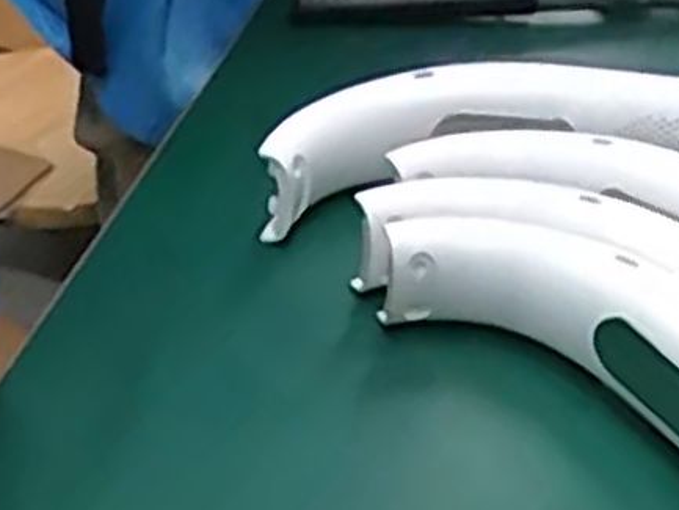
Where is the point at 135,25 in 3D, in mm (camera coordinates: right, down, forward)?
(-114, -129, 659)

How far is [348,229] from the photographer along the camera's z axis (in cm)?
44.3

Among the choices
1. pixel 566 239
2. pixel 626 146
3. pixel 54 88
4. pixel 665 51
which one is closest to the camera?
pixel 566 239

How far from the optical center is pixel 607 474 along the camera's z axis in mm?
370

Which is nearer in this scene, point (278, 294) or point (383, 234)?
point (383, 234)

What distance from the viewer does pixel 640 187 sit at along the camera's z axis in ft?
1.353

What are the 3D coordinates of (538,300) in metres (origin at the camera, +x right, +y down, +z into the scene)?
(0.068, 0.016, 0.393)

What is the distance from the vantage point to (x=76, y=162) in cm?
104.3

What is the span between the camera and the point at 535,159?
0.433 m

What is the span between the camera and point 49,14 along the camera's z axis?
2.293ft

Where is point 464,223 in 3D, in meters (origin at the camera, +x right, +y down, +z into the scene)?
(0.044, -0.011, 0.403)

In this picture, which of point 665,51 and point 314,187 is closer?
point 314,187

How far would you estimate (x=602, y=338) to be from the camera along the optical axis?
1.242 feet

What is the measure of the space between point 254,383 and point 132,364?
4.3 cm

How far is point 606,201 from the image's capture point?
1.320ft

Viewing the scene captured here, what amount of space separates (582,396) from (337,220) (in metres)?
0.117

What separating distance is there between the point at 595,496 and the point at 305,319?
128 mm

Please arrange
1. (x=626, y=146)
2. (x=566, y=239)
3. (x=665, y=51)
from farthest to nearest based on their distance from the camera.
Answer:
1. (x=665, y=51)
2. (x=626, y=146)
3. (x=566, y=239)

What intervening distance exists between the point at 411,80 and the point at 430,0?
168 mm

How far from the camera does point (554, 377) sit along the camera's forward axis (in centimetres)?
40.1

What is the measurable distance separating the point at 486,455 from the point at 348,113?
15.4cm

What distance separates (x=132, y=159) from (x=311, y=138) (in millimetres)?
362

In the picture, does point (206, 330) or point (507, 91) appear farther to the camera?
point (507, 91)
